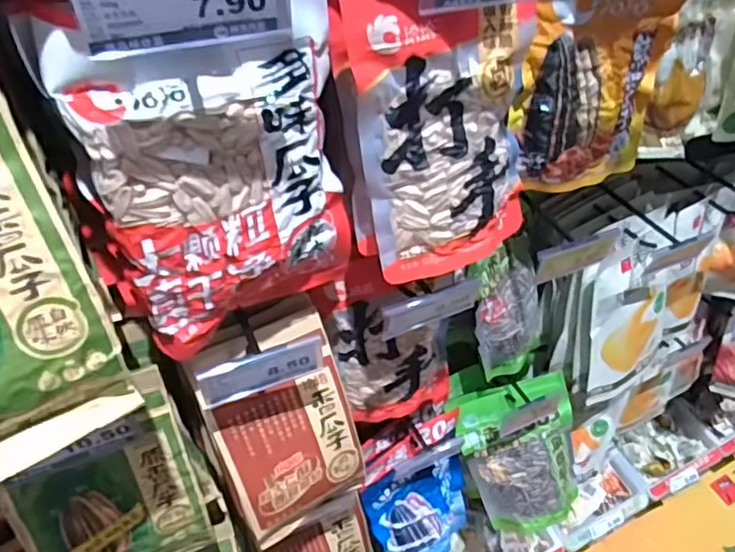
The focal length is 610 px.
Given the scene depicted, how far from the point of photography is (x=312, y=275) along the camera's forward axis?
0.541 m

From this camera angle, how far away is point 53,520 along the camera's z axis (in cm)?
56.2

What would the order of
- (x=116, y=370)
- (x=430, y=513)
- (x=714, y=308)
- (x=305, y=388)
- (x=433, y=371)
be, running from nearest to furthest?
(x=116, y=370) → (x=305, y=388) → (x=433, y=371) → (x=430, y=513) → (x=714, y=308)

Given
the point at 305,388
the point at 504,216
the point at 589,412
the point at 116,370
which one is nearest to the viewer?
the point at 116,370

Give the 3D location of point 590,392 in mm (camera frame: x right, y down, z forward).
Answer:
(333, 174, 870)

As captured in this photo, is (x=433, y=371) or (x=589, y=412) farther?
(x=589, y=412)

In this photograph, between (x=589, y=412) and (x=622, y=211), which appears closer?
(x=622, y=211)

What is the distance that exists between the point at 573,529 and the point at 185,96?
1.277 m

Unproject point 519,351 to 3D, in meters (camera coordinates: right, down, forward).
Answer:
(0.210, 0.104, 0.816)

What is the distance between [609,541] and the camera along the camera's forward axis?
1432mm

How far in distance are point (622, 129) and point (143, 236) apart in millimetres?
474

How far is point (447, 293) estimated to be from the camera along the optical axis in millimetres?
571

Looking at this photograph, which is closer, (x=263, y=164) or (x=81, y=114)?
(x=81, y=114)

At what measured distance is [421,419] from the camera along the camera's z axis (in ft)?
2.872

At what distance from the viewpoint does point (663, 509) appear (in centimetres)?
148.7

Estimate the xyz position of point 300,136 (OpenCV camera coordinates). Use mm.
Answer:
(-45, -96, 439)

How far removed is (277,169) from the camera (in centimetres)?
44.0

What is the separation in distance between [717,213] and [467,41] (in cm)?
62.8

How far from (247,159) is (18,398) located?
0.195m

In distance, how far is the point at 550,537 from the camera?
49.41 inches

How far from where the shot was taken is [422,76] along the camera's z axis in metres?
0.450

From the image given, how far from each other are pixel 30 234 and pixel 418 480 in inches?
25.32

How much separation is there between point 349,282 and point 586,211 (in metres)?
0.390
